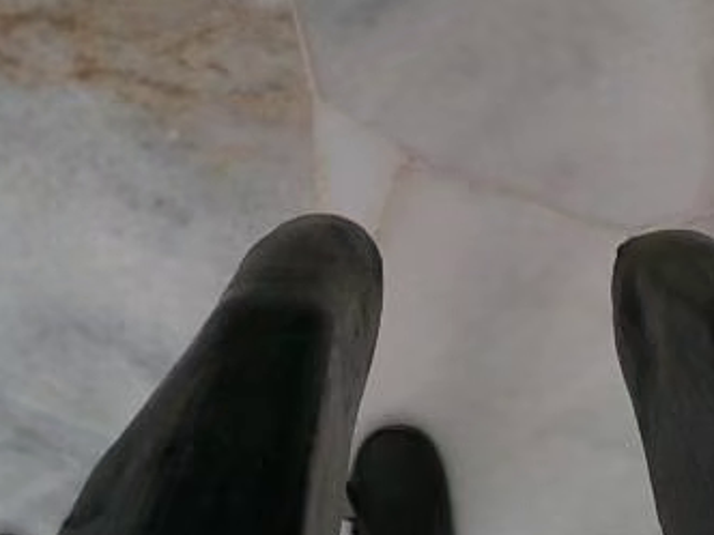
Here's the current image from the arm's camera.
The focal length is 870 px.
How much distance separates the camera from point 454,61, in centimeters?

65.7 cm

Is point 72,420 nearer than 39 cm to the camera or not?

no

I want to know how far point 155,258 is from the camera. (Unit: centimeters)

68.7 cm

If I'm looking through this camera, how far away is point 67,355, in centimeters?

69.5 cm

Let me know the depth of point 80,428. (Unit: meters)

0.690 m

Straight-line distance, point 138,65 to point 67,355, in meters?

0.228 m

